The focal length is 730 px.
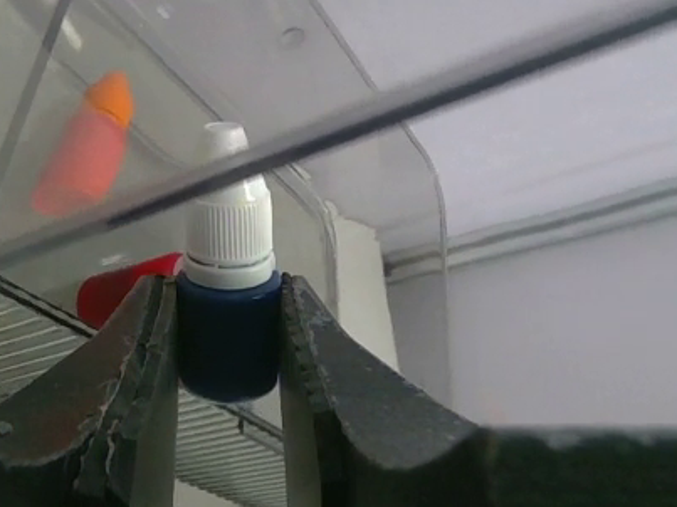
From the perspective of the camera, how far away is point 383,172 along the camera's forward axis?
366 millimetres

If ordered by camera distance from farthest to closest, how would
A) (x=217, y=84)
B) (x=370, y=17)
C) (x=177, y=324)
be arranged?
(x=370, y=17) > (x=217, y=84) > (x=177, y=324)

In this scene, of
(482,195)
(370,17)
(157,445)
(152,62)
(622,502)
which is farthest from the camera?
(482,195)

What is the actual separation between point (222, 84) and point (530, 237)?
0.536m

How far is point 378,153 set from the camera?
0.358 meters

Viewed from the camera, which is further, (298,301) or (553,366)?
(553,366)

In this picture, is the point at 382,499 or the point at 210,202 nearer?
the point at 382,499

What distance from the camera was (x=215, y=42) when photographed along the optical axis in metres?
0.298

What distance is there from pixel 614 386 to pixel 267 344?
657 millimetres

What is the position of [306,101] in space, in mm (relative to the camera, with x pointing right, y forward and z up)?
(-15, 328, 69)

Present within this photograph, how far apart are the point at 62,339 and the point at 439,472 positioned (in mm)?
124

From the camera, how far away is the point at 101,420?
75 millimetres

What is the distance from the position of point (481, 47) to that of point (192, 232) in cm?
43.1

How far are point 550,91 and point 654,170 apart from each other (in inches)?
7.53

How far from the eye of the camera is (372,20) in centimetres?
48.6

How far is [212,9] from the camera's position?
284 millimetres

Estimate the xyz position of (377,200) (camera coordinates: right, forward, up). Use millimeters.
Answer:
(18, 379, 28)

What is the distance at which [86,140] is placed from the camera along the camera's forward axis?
203mm

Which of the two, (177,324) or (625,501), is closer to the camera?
(625,501)

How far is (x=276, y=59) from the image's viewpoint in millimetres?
308

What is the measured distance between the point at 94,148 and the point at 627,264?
646 millimetres

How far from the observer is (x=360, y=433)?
7.3cm

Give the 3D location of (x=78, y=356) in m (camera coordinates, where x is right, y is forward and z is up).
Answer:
(-0.035, 0.096, -0.014)
